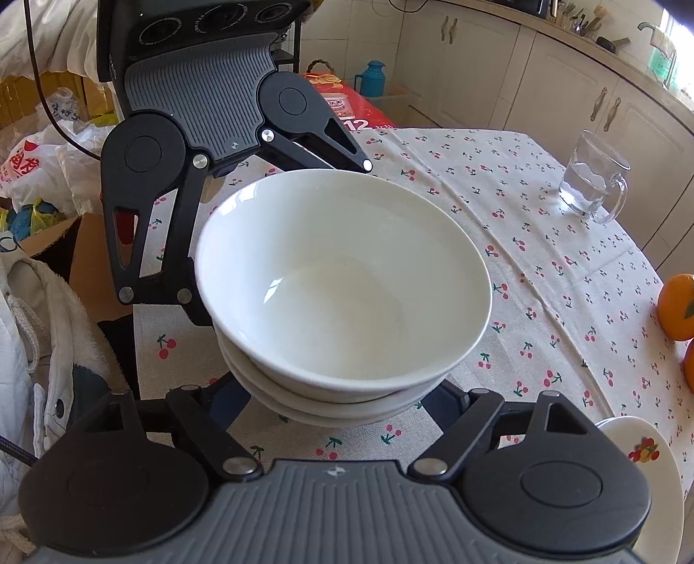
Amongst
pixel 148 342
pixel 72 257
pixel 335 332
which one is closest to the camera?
pixel 335 332

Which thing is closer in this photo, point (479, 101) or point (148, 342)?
point (148, 342)

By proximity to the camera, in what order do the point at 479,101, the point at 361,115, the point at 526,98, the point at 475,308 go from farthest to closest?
the point at 479,101 > the point at 526,98 > the point at 361,115 > the point at 475,308

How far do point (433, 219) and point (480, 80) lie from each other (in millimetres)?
1422

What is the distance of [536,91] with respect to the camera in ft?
2.78

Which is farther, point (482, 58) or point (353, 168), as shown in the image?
point (482, 58)

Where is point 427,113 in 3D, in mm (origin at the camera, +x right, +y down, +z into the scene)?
(476, -977, 1462)

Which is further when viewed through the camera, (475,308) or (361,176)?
(361,176)

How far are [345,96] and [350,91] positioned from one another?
3.3 cm

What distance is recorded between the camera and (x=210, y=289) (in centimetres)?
9.0

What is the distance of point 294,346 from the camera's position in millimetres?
121

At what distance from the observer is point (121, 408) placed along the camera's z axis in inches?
2.83

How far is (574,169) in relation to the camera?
0.968ft

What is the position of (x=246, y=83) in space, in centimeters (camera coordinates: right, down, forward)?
(-4.6, -10.9, 13.3)

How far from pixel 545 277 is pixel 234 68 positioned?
0.28 metres

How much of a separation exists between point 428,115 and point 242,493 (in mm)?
1800

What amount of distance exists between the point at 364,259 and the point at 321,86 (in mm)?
527

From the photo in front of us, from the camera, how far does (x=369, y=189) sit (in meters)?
0.14

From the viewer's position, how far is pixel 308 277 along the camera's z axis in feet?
0.47

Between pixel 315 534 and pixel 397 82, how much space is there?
2.03 metres

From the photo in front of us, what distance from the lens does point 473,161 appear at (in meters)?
0.35

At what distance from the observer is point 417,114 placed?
4.931ft

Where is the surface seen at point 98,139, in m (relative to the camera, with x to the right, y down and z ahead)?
(-0.512, -0.341, 0.490)
